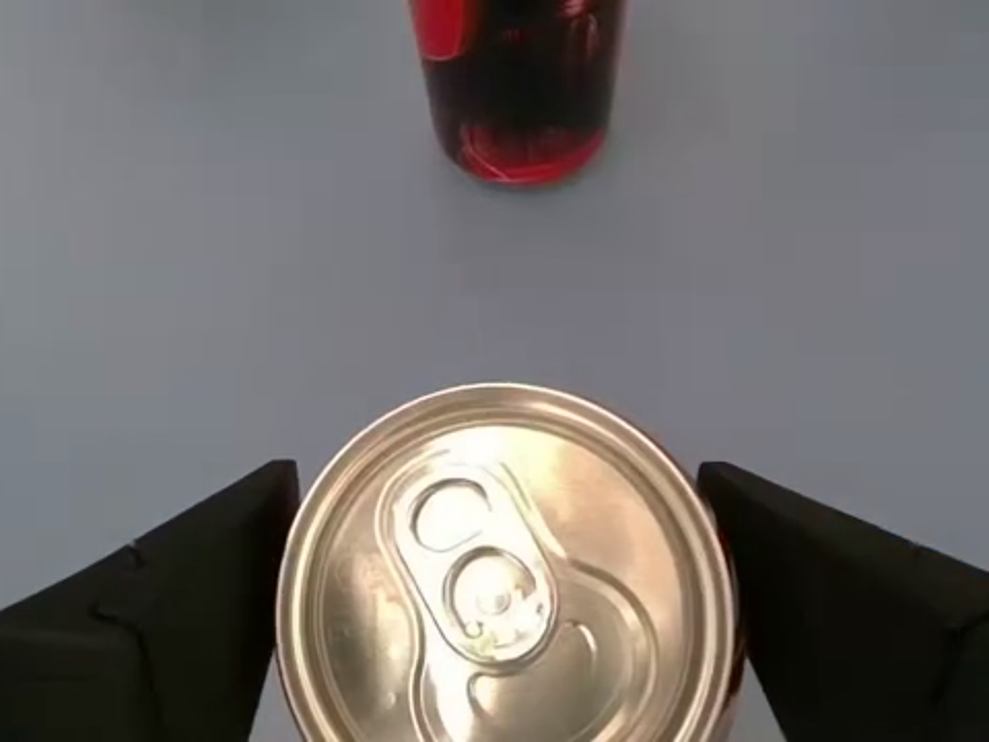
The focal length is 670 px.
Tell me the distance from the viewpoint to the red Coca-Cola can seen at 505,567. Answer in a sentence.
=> The red Coca-Cola can seen at 505,567 appears at a camera distance of 8.3 centimeters.
